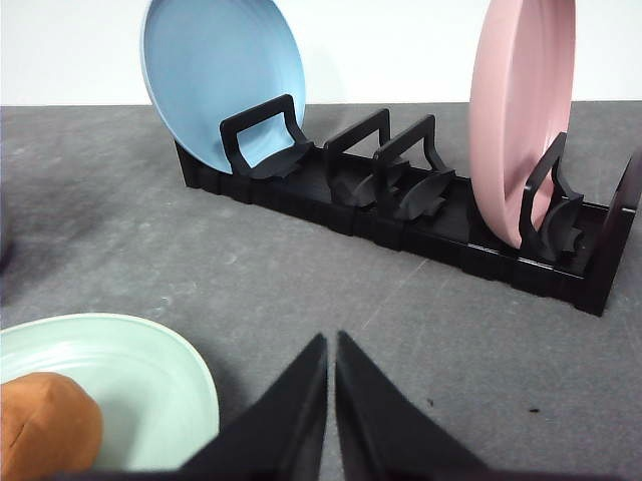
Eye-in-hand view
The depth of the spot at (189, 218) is 43.3cm.
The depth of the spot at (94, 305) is 33.4cm.
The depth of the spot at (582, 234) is 35.7cm.
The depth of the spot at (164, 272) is 36.3cm.
